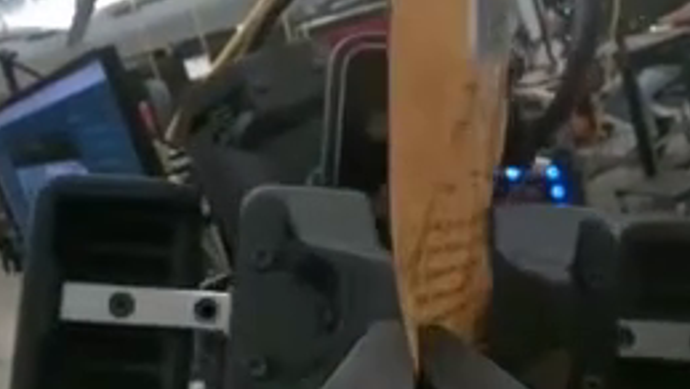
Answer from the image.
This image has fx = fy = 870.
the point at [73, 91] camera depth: 83.0 cm
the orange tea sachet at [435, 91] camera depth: 9.1 cm
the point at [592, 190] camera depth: 524.4 cm
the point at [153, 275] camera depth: 22.7 cm
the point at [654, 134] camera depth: 521.7 cm
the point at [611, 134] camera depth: 542.4 cm
